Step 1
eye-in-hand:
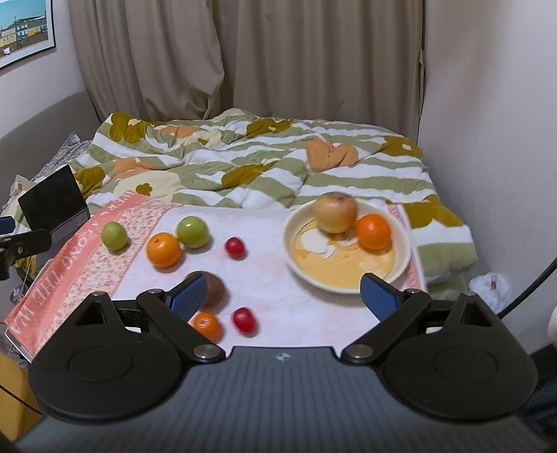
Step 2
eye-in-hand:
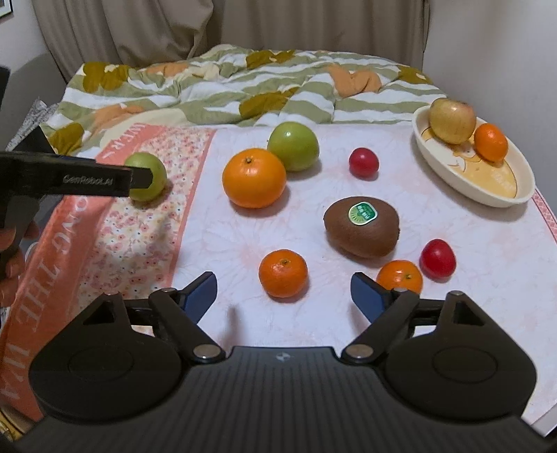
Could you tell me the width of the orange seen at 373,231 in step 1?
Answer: The width of the orange seen at 373,231 in step 1 is 5.2cm.
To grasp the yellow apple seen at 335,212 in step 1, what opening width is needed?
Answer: From the image, the width of the yellow apple seen at 335,212 in step 1 is estimated at 7.0cm.
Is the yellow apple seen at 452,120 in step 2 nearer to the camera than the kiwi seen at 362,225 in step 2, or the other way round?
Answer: Of the yellow apple seen at 452,120 in step 2 and the kiwi seen at 362,225 in step 2, the one nearer the lens is the kiwi.
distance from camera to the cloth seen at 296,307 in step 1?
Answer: The range from the camera to the cloth seen at 296,307 in step 1 is 33.6cm.
